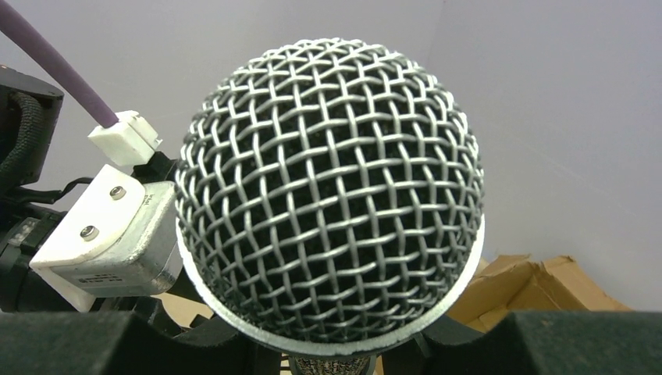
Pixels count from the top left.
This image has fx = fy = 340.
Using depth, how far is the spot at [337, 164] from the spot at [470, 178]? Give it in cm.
2.6 cm
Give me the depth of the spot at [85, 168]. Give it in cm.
It's 42.4 cm away.
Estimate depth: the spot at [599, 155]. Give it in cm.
About 46.1 cm.
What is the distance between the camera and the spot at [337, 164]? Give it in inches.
The spot at [337, 164] sits about 2.2 in away.
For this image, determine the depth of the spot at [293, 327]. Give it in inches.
That's 2.4 in.
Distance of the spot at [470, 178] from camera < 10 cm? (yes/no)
Yes
